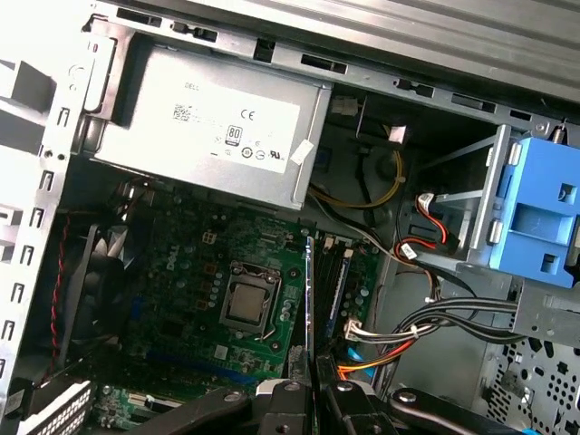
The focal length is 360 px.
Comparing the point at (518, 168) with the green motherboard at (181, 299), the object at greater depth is the green motherboard at (181, 299).
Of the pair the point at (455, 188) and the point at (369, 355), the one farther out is the point at (369, 355).
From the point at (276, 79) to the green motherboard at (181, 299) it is 238 millimetres.
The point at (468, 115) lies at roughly 212 millimetres from the camera.
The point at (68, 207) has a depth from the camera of 217 millimetres.
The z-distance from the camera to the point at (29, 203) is 203 millimetres.
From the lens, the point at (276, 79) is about 218 millimetres away.
